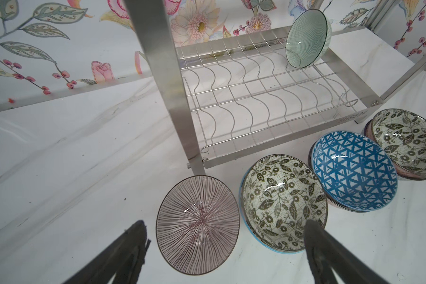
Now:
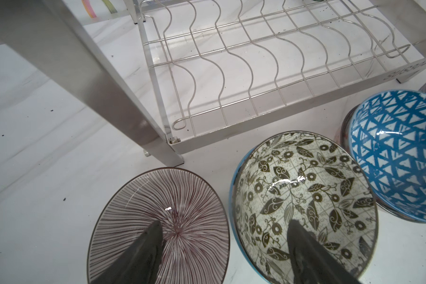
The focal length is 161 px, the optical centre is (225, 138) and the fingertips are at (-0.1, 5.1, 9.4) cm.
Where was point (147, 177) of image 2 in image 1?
[188, 181]
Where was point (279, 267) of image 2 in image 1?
[270, 237]
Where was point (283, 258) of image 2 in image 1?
[273, 235]
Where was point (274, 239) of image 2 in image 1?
[268, 225]
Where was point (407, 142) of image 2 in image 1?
[355, 163]
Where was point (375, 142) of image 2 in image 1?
[335, 163]
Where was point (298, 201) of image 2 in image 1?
[283, 202]
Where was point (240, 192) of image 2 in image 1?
[245, 192]
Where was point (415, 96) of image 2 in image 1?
[352, 134]
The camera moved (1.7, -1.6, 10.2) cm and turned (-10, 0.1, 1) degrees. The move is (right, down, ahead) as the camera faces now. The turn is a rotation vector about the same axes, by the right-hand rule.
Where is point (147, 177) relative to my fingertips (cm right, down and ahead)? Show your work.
In image 1: (188, 181)
Lens distortion: small
Corrected for the turn = (188, 181) rotated by (10, -0.1, -1) degrees = (189, 153)
Parallax in x = 189 − 147 = 42 px
Pixels from centre = 189 − 225 = -36 px
Depth = (focal length × move right − pixels from centre × move ahead) / parallax = (161 × 1.7 − (-36) × 10.2) / 42 = (273.7 − (-367.2)) / 42 = 640.9 / 42 = 15.3 cm
Right of the camera ≈ -7.5 cm
Down from the camera ≈ 3.5 cm
Offset = (right, down, depth) − fingertips = (-7.5, 3.5, 15.3) − (-0.1, 5.1, 9.4) = (-7.4, -1.6, 5.9) cm
Would the fingertips close on that exact spot? no
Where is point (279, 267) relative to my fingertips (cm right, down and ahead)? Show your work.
In image 1: (270, 237)
Lens distortion: small
Corrected for the turn = (270, 237) rotated by (10, -0.1, -1) degrees = (267, 201)
Parallax in y = 201 − 267 = -66 px
Pixels from centre = 201 − 138 = 63 px
Depth = (focal length × move down − pixels from centre × move ahead) / parallax = (161 × (-1.6) − 63 × 10.2) / (-66) = (-257.6 − 642.6) / (-66) = -900.2 / (-66) = 13.6 cm
Right of the camera ≈ 4.6 cm
Down from the camera ≈ 10.2 cm
Offset = (right, down, depth) − fingertips = (4.6, 10.2, 13.6) − (-0.1, 5.1, 9.4) = (4.7, 5.1, 4.2) cm
Would the fingertips close on that exact spot? no
